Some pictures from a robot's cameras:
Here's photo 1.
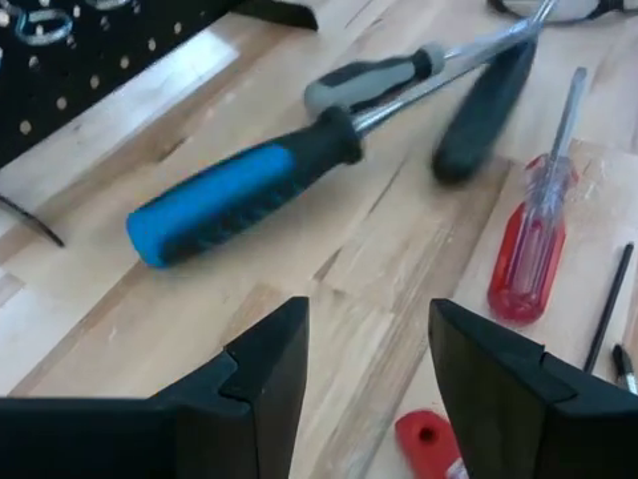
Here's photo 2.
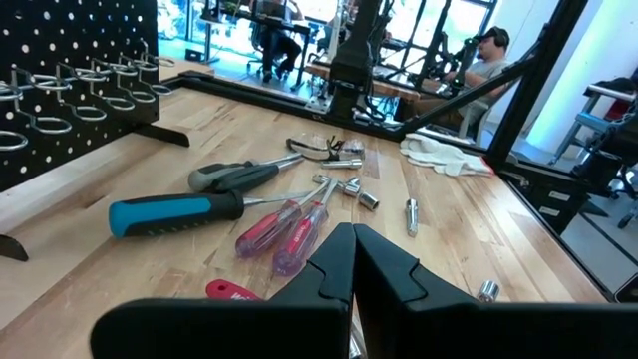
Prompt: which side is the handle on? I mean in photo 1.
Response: left

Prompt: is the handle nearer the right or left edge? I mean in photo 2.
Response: left

